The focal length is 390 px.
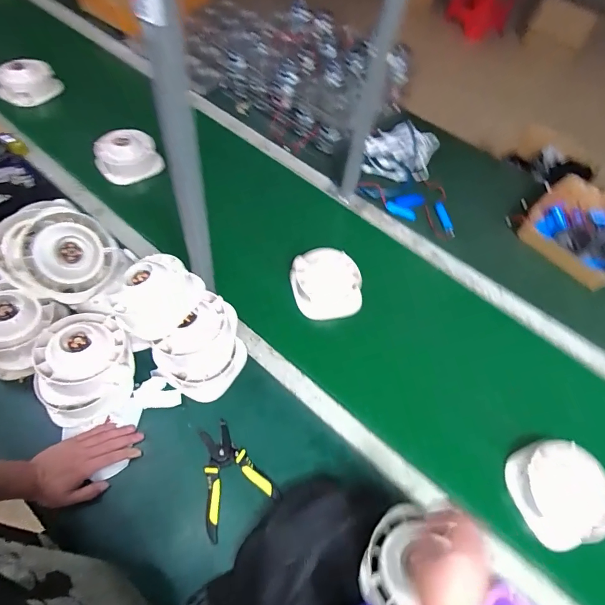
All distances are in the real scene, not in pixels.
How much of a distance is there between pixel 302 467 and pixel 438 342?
0.386 m

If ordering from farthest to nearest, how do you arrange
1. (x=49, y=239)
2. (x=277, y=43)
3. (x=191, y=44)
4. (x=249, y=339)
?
(x=191, y=44), (x=277, y=43), (x=249, y=339), (x=49, y=239)

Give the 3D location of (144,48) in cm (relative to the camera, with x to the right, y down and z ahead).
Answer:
(-47.7, -76.8, 116.4)

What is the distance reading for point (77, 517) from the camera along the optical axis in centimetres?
56.4

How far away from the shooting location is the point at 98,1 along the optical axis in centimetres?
115.3

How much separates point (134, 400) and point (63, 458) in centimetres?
12.6

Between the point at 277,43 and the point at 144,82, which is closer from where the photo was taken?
the point at 277,43

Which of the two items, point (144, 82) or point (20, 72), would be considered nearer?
point (20, 72)

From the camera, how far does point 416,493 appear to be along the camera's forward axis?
24.49 inches

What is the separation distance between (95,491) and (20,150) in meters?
0.794

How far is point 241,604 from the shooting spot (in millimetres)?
524

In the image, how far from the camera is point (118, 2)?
3.699ft

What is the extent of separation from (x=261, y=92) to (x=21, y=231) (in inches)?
27.07

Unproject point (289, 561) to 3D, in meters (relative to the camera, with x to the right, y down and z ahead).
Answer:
(-0.017, 0.340, 0.525)

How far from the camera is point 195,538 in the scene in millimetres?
569

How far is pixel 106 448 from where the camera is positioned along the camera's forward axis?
1.984 feet

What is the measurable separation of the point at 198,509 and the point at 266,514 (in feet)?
0.329

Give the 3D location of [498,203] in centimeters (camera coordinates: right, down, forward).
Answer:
(50.9, -25.9, 102.8)

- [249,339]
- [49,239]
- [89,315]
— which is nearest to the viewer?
[49,239]

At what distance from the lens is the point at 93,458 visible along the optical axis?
59.5 centimetres

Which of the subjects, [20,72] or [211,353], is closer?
[211,353]

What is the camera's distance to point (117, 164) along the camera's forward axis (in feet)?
2.900

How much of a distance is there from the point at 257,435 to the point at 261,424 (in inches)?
0.74
